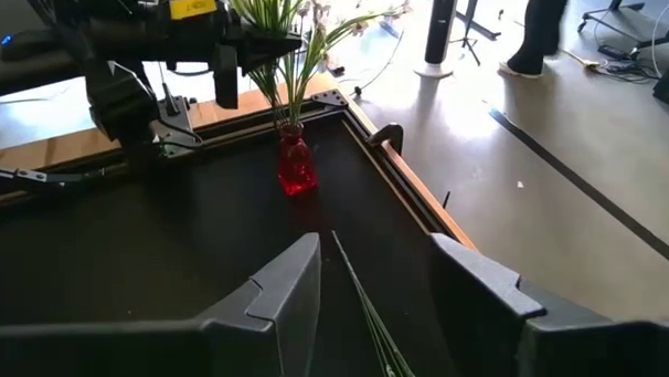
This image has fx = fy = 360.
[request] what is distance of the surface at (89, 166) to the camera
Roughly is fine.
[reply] 0.6 meters
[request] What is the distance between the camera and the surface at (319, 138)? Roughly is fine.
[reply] 0.7 meters
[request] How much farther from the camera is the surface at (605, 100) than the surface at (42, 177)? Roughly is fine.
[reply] 1.7 meters
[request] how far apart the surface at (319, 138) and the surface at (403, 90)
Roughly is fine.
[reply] 1.8 meters
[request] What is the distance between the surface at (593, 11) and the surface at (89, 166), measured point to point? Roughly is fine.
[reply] 3.8 meters
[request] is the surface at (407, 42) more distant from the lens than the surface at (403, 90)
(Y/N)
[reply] Y
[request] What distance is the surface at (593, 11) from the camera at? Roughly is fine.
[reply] 3.0 meters
